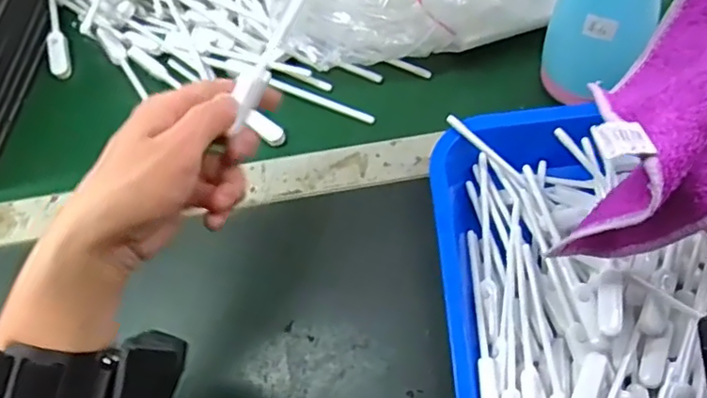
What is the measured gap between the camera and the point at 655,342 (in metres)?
0.34

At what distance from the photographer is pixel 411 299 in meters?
0.44

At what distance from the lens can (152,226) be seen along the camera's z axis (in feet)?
1.14

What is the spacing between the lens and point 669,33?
30.1 centimetres

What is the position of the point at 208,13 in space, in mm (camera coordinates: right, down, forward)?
(-124, -162, 567)

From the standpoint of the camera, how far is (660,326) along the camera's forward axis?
33.7 centimetres

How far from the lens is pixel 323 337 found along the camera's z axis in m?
0.42

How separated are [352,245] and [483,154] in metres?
0.12

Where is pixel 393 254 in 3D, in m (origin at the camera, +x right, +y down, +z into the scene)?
(0.032, 0.044, 0.457)

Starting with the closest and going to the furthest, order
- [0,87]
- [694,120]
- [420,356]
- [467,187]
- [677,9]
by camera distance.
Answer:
[694,120]
[677,9]
[420,356]
[467,187]
[0,87]

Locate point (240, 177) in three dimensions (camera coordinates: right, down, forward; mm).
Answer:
(-68, -12, 384)

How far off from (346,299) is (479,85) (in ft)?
0.72

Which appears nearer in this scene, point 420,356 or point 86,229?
point 86,229

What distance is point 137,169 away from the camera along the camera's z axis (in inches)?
13.08

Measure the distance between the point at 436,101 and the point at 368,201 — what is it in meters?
0.12

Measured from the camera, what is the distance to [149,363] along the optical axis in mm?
343

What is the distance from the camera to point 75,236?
327mm

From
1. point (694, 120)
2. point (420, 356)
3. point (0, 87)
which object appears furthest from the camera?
point (0, 87)

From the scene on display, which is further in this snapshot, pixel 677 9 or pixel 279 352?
pixel 279 352

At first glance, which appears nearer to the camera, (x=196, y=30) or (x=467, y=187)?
(x=467, y=187)

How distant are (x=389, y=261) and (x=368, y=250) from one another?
0.02 meters

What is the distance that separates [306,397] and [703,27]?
0.33 m

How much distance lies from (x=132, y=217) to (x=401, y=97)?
0.27 metres
